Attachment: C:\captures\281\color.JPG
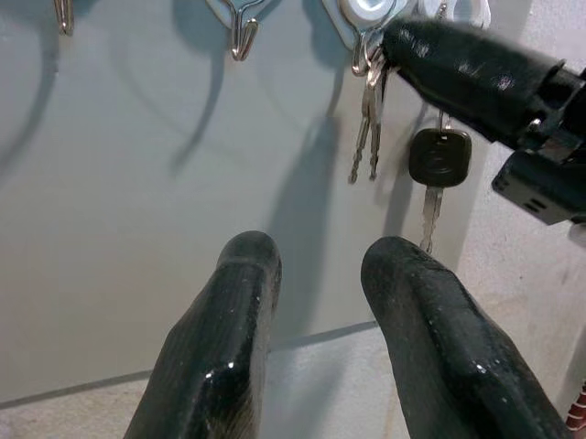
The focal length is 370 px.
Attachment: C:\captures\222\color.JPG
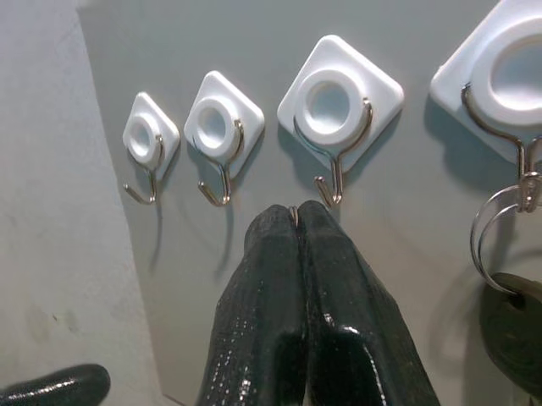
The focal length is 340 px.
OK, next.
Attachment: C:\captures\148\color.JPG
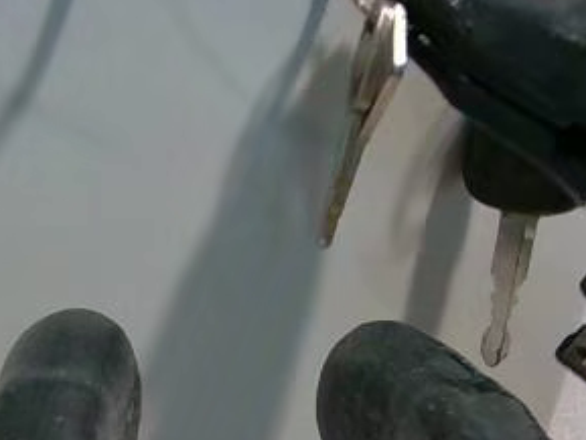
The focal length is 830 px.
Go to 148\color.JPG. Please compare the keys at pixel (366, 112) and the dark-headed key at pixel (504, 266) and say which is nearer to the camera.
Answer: the keys
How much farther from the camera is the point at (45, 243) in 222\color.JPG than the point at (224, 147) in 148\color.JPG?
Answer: 172 millimetres
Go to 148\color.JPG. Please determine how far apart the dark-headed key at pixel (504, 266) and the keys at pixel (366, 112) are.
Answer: 73 millimetres
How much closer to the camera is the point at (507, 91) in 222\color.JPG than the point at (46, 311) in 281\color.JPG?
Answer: 67 millimetres
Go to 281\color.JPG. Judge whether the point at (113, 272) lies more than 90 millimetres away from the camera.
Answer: yes
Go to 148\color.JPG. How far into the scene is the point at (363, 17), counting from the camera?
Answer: 214 millimetres
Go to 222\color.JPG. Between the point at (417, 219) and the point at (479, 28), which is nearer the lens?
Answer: the point at (479, 28)
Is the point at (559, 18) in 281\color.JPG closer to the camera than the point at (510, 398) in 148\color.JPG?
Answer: no
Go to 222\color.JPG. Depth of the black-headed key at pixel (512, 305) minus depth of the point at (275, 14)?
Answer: -32 millimetres
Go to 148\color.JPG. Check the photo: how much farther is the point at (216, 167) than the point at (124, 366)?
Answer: 114 millimetres
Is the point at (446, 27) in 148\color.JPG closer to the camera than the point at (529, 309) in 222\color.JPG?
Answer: no
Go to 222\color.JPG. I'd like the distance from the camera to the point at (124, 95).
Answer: 222 millimetres
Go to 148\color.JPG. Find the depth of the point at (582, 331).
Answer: 205 millimetres
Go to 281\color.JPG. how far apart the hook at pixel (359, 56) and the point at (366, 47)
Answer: 6 millimetres
